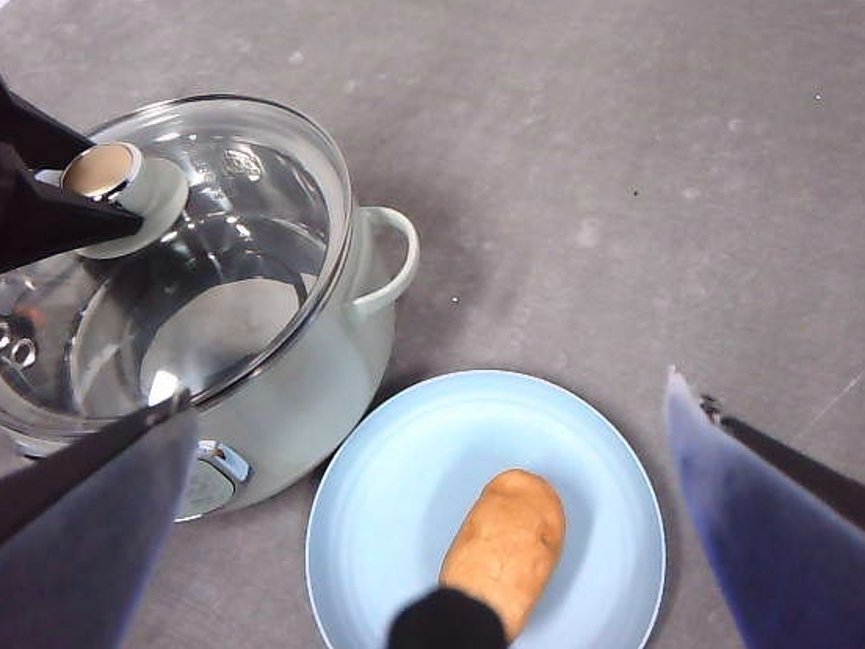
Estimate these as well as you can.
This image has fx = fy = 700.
**Question:** With pixel rows counted downward from the top edge, which has the larger row number, the lid or the brown potato?
**Answer:** the brown potato

**Question:** If a caption for this image read 'the lid is on the left, the brown potato is on the right', would the caption contain an error?
**Answer:** no

**Question:** If you guide a person facing the camera toward the lid by clock directions, with 12 straight ahead, is it closer to 3 o'clock or 9 o'clock?
**Answer:** 3 o'clock

